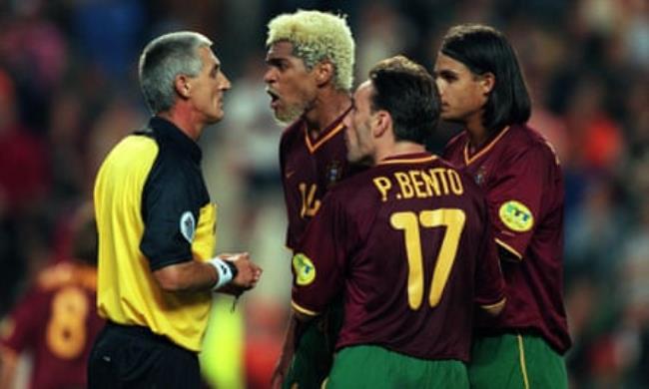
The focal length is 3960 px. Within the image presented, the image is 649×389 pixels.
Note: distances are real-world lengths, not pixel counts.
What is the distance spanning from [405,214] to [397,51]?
17.4 meters

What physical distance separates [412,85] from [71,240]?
22.1 ft

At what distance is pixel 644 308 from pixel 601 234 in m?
1.84

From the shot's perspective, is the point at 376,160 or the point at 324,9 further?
the point at 324,9

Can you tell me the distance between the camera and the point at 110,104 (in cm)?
3275

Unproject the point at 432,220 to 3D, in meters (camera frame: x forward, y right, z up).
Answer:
(15.73, 0.43, -0.11)

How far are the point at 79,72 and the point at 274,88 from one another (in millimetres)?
15882

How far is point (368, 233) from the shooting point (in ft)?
51.3

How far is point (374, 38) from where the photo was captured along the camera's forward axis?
109 ft

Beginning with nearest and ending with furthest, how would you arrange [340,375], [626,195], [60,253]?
1. [340,375]
2. [60,253]
3. [626,195]

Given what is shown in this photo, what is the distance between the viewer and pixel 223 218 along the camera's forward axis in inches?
1276

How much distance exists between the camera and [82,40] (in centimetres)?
3456

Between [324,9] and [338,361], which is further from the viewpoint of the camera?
[324,9]

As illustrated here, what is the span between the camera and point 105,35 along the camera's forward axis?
34531mm

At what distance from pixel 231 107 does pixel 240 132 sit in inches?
28.6

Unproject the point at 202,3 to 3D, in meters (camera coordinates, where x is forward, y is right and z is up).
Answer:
(35.12, -1.09, 1.70)

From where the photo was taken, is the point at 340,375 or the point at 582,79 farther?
the point at 582,79

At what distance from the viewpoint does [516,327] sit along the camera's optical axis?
16.8m

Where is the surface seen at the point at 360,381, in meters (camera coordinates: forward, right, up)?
(15.74, 0.14, -0.74)

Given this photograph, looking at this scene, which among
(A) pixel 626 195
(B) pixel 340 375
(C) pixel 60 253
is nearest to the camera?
(B) pixel 340 375

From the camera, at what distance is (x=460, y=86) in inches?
659

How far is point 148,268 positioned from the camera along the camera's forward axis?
1637cm

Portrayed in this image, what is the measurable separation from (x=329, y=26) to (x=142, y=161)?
1529mm
